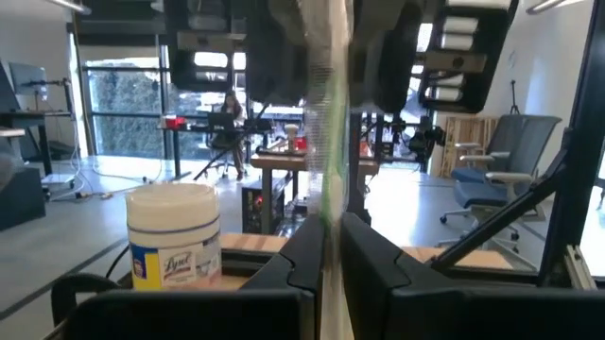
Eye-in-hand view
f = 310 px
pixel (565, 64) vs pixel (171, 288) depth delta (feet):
10.0
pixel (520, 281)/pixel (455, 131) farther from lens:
pixel (455, 131)
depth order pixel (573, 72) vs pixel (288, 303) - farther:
pixel (573, 72)
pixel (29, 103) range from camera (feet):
11.0
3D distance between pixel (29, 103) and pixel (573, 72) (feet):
19.6
